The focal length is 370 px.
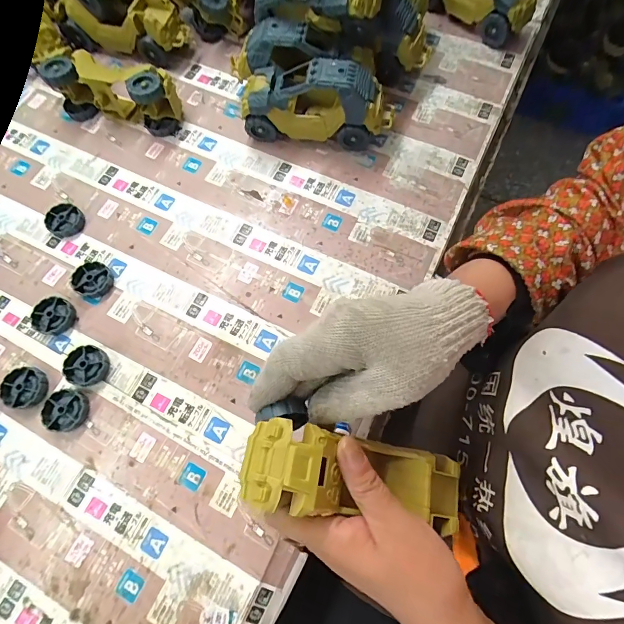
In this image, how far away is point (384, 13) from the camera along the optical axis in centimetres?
40.6

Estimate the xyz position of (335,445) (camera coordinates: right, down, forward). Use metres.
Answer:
(0.016, 0.090, 0.253)

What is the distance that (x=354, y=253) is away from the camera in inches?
16.08

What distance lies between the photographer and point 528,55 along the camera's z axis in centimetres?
48.1

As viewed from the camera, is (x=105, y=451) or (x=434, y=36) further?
(x=434, y=36)

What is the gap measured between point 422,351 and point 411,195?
10.00 inches

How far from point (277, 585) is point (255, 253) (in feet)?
1.033

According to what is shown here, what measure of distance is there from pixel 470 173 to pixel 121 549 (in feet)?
1.718

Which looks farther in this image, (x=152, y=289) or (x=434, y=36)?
(x=434, y=36)

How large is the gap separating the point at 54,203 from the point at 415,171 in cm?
43.0

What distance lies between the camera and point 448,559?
23.5 centimetres

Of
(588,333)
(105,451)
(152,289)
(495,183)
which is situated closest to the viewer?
(588,333)

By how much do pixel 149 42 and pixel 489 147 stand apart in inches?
17.78

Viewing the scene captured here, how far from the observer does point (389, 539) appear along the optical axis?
0.230 m

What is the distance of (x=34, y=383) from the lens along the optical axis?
36.6 cm

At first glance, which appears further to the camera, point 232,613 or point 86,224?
point 86,224

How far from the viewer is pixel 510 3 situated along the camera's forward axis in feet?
1.367

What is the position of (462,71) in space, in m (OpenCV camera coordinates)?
(0.192, -0.306, 0.463)

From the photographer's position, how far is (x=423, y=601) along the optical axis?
216mm

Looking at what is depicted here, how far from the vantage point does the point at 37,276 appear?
413 mm

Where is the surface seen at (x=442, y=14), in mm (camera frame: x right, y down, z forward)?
(169, -386, 469)

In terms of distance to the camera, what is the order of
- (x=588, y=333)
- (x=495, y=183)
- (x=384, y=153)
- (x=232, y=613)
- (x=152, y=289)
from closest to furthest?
(x=588, y=333), (x=232, y=613), (x=152, y=289), (x=384, y=153), (x=495, y=183)

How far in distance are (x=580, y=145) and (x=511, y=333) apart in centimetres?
116.7
